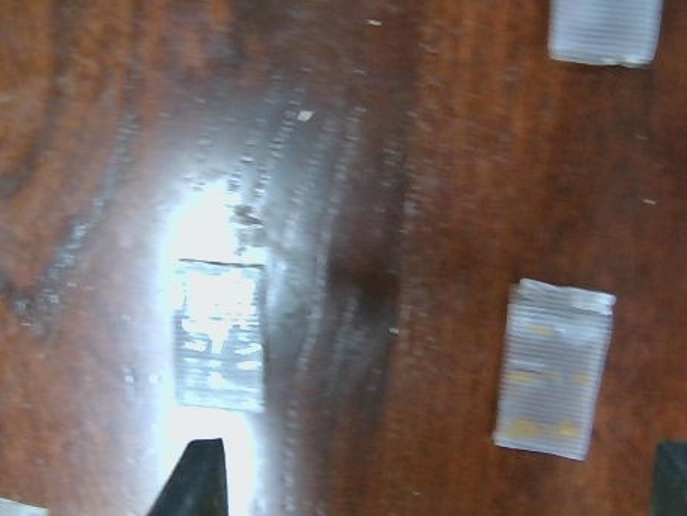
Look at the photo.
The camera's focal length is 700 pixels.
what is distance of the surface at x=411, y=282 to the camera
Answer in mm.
~240 mm
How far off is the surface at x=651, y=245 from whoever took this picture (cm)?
~23.3 cm
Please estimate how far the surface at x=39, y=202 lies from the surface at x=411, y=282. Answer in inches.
~5.1 in
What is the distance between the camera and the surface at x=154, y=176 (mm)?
~238 mm
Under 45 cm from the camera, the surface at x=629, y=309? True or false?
true
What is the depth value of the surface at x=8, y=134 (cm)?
~23.9 cm
